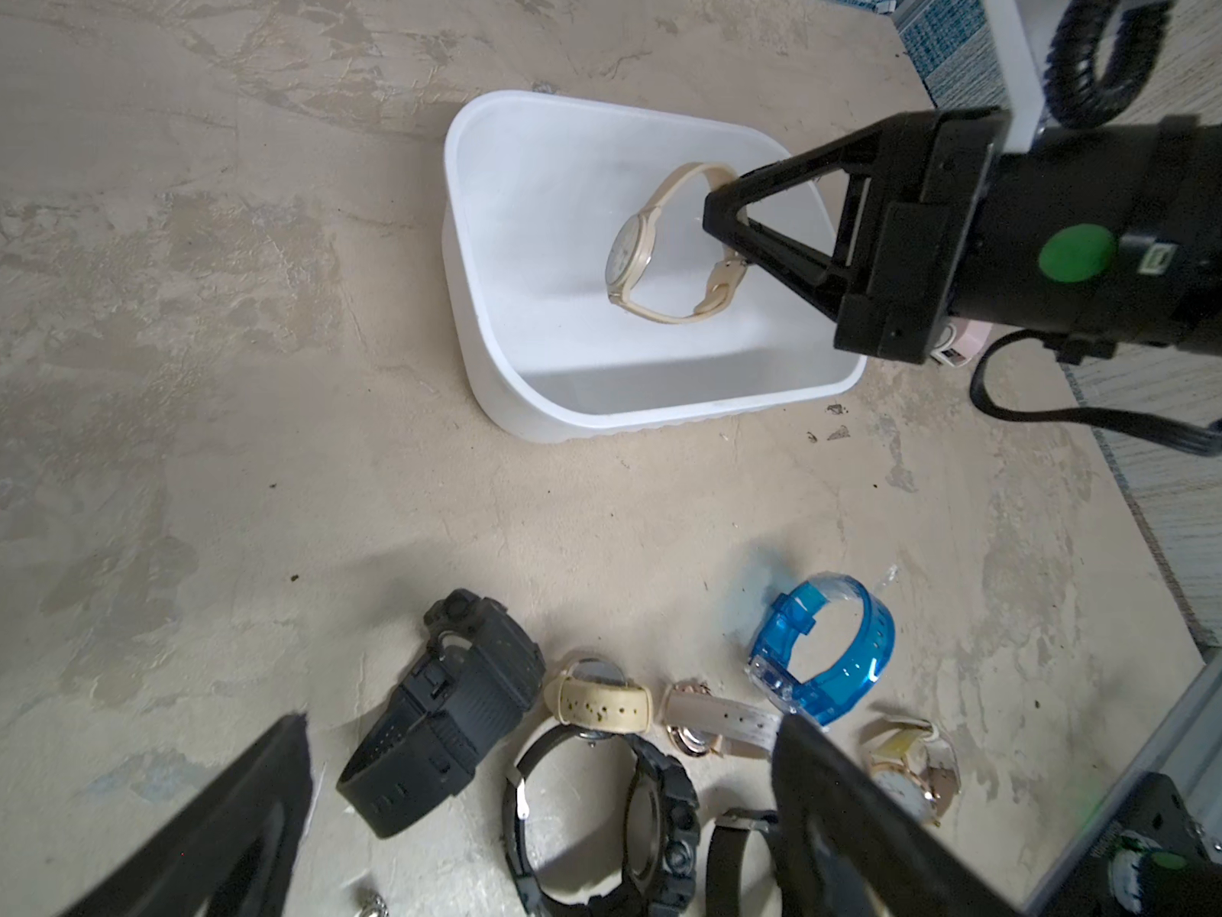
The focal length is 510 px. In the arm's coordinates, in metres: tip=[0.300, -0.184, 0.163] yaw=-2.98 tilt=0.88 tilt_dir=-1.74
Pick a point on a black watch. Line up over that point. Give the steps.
Black watch: at (464, 695)
Where the gripper would land: (454, 697)
Gap right in the image: about 0.003 m
Gap up in the image: about 0.001 m
Image right, in the arm's axes = (cos(yaw), sin(yaw)) = (cos(-2.98), sin(-2.98)) = (-0.987, -0.161)
Image up, in the arm's axes = (-sin(yaw), cos(yaw)) = (0.161, -0.987)
Move = gap right * image right + gap up * image up = 0.003 * (-0.987, -0.161) + 0.001 * (0.161, -0.987) = (-0.003, -0.001) m
Target = tip + move = (0.300, -0.184) + (-0.003, -0.001) = (0.297, -0.185) m
Length of the move = sqrt((-0.003)^2 + (-0.001)^2) = 0.003 m
Lined up to begin with (within 0.02 m)? 0.003 < 0.02, so yes
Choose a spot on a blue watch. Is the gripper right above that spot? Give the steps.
Blue watch: at (831, 692)
Where the gripper would land: (454, 697)
Gap right in the image: about 0.183 m
Gap up in the image: about -0.006 m
Image right, in the arm's axes = (cos(yaw), sin(yaw)) = (cos(-2.98), sin(-2.98)) = (-0.987, -0.161)
Image up, in the arm's axes = (-sin(yaw), cos(yaw)) = (0.161, -0.987)
Move = gap right * image right + gap up * image up = 0.183 * (-0.987, -0.161) + (-0.006) * (0.161, -0.987) = (-0.182, -0.024) m
Target = tip + move = (0.300, -0.184) + (-0.182, -0.024) = (0.118, -0.208) m
Length of the move = sqrt((-0.182)^2 + (-0.024)^2) = 0.184 m
Lined up (within 0.02 m)? 0.184 >= 0.02, so no
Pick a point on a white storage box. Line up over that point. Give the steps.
White storage box: at (556, 163)
Where the gripper would land: (454, 697)
Gap right in the image: about 0.048 m
Gap up in the image: about 0.253 m
Image right, in the arm's axes = (cos(yaw), sin(yaw)) = (cos(-2.98), sin(-2.98)) = (-0.987, -0.161)
Image up, in the arm's axes = (-sin(yaw), cos(yaw)) = (0.161, -0.987)
Move = gap right * image right + gap up * image up = 0.048 * (-0.987, -0.161) + 0.253 * (0.161, -0.987) = (-0.007, -0.257) m
Target = tip + move = (0.300, -0.184) + (-0.007, -0.257) = (0.293, -0.441) m
Length of the move = sqrt((-0.007)^2 + (-0.257)^2) = 0.257 m
Lined up to begin with (within 0.02 m)? 0.257 >= 0.02, so no
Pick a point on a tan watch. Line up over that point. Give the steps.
Tan watch: at (632, 246)
Where the gripper would land: (454, 697)
Gap right in the image: about 0.061 m
Gap up in the image: about 0.164 m
Image right, in the arm's axes = (cos(yaw), sin(yaw)) = (cos(-2.98), sin(-2.98)) = (-0.987, -0.161)
Image up, in the arm's axes = (-sin(yaw), cos(yaw)) = (0.161, -0.987)
Move = gap right * image right + gap up * image up = 0.061 * (-0.987, -0.161) + 0.164 * (0.161, -0.987) = (-0.034, -0.172) m
Target = tip + move = (0.300, -0.184) + (-0.034, -0.172) = (0.266, -0.356) m
Length of the move = sqrt((-0.034)^2 + (-0.172)^2) = 0.175 m
Lined up to begin with (within 0.02 m)? 0.175 >= 0.02, so no
